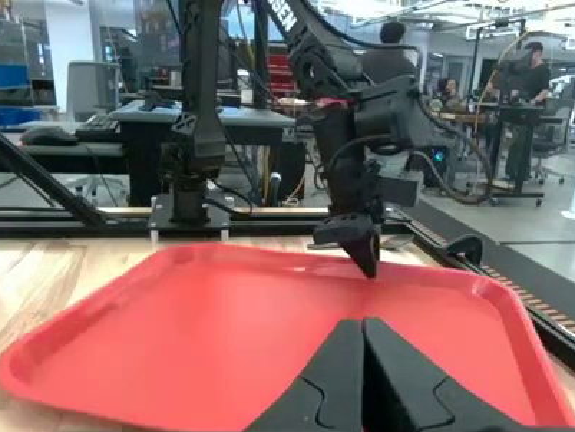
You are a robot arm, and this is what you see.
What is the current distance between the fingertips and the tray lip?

32.8 cm

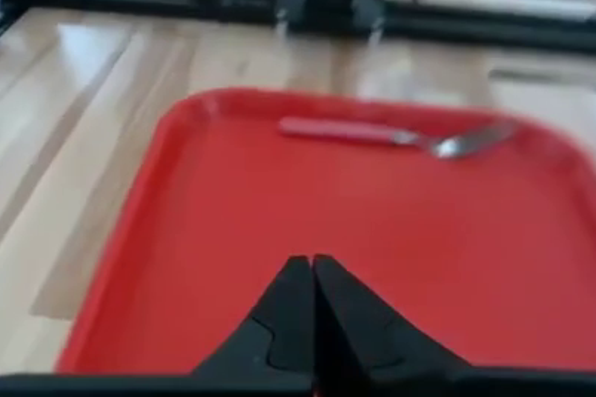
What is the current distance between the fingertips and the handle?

32.6 cm

